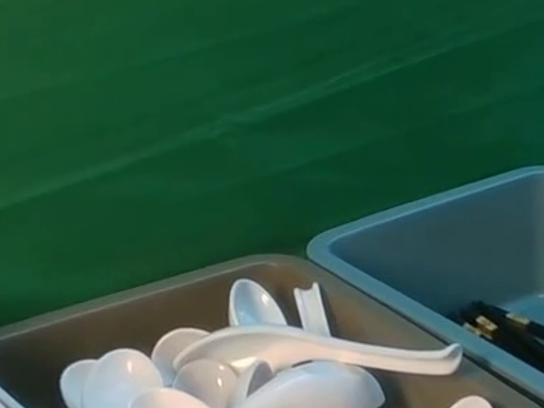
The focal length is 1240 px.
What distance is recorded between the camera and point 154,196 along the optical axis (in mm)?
748

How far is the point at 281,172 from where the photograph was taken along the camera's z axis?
0.795 meters

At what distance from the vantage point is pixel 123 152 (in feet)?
2.393

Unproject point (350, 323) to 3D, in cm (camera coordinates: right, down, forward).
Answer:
(4.5, 7.0, 73.0)

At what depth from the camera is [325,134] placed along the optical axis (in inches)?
31.65

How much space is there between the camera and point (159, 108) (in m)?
0.733

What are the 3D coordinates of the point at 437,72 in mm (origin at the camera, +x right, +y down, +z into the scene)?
(111, -89, 842)

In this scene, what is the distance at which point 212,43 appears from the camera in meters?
0.739

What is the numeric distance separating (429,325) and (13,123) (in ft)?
0.802

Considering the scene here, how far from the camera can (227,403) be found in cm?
65.1

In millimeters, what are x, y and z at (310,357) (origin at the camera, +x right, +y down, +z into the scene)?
(20, 82, 666)

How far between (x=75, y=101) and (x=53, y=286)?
106 millimetres

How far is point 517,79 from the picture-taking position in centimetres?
88.6

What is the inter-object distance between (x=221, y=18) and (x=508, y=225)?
27.4cm

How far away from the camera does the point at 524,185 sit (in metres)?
0.887
